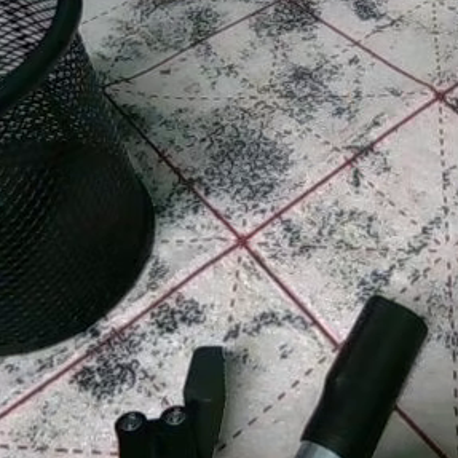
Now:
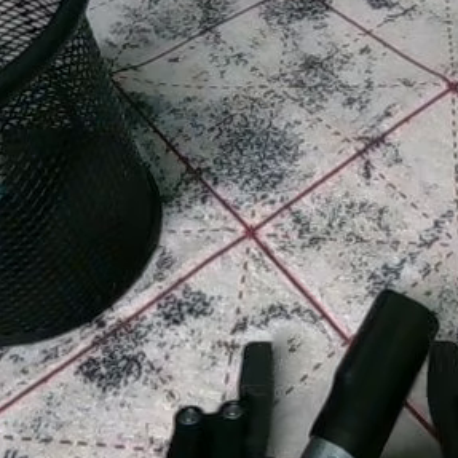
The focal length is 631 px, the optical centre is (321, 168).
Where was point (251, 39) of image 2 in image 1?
[241, 50]
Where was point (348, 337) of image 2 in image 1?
[338, 343]
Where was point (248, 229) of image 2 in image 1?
[239, 237]
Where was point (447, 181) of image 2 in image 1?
[435, 188]
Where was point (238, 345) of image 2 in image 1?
[230, 352]
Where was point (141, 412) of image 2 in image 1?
hidden
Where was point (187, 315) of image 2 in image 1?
[180, 323]
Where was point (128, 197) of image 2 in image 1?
[121, 207]
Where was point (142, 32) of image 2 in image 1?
[134, 45]
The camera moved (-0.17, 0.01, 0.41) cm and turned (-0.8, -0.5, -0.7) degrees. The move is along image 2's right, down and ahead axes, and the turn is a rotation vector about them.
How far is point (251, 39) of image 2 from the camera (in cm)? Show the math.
In image 1: (241, 50)
Lens distortion: small
Corrected for the turn = (241, 50) rotated by (0.8, 0.5, 0.7) degrees = (248, 40)
Parallax in x = 248 - 251 = -3 px, too small to triangulate
Depth ≈ 27.7 cm
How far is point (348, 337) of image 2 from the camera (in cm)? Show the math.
In image 1: (338, 343)
Lens distortion: small
Corrected for the turn = (338, 343) rotated by (0.8, 0.5, 0.7) degrees = (341, 334)
Parallax in x = 341 - 348 = -7 px, too small to triangulate
Depth ≈ 19.2 cm
